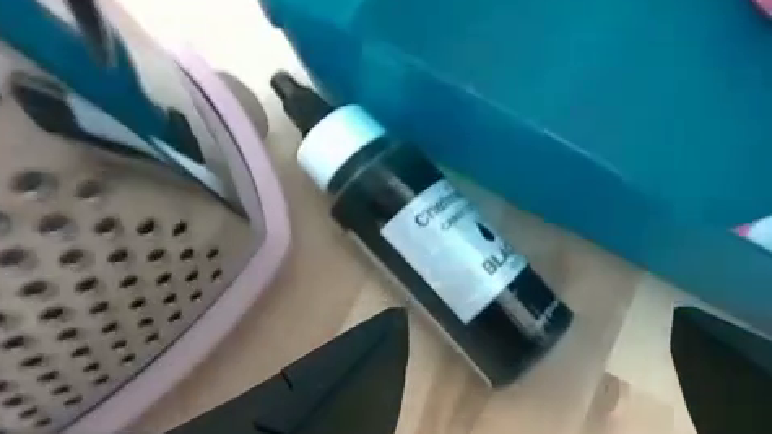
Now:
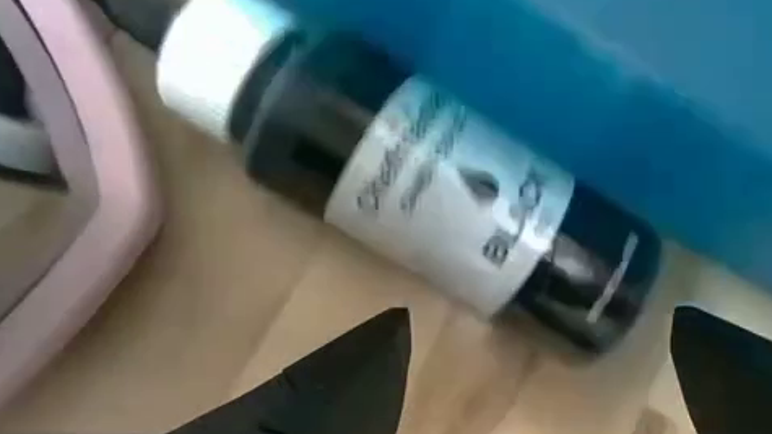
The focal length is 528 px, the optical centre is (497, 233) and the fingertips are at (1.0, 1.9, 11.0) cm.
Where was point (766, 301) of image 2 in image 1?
[678, 293]
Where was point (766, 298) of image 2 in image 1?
[678, 291]
